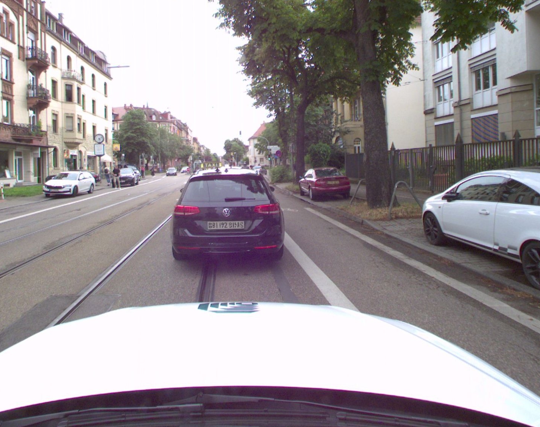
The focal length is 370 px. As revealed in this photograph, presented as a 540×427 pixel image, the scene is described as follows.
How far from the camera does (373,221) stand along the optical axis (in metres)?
9.87

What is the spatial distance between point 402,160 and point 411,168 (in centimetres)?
98

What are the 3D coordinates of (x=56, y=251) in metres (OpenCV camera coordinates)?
(-3.98, 0.71, 6.50)

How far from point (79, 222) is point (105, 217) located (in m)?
0.97

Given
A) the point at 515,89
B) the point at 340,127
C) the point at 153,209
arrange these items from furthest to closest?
the point at 340,127, the point at 515,89, the point at 153,209

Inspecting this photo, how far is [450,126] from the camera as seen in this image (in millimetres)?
25030

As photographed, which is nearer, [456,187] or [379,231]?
[456,187]

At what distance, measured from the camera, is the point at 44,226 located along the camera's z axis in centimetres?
946

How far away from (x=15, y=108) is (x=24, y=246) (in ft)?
89.5

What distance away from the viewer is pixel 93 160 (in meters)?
45.2

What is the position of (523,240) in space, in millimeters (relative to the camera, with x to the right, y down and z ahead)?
(3265, 300, 5402)

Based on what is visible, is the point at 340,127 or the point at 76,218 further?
the point at 340,127

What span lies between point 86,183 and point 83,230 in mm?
14947

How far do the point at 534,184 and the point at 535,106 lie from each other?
17426mm

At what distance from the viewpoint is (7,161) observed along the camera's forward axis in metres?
29.5

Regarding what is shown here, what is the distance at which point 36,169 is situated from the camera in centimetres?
3134

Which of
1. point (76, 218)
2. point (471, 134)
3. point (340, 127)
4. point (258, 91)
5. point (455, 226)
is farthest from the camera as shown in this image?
point (340, 127)

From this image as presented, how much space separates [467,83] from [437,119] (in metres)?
3.68

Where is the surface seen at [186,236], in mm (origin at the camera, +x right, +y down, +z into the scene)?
(-1186, 309, 5065)

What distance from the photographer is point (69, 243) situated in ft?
23.8

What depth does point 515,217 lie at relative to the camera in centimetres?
538

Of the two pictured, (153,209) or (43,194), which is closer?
(153,209)

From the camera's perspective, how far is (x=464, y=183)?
6.68 meters
